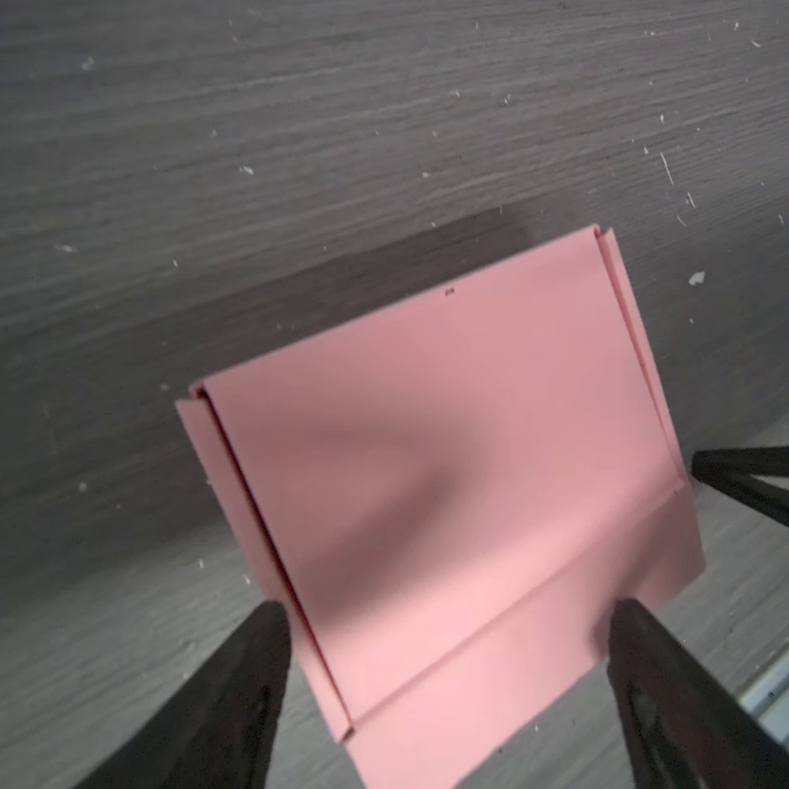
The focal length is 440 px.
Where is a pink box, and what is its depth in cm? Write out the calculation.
Location: (444, 461)
Endpoints: (389, 306), (547, 706)
Span in pixels = sqrt((547 - 389)**2 + (706 - 306)**2) = 430 px
Physical span ~ 12.9 cm
Depth = focal length * physical span / span in pixels = 440 * 12.9 / 430 = 13.2 cm
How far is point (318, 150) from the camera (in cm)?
16.8
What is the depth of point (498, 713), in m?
0.136
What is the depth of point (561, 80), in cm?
21.1
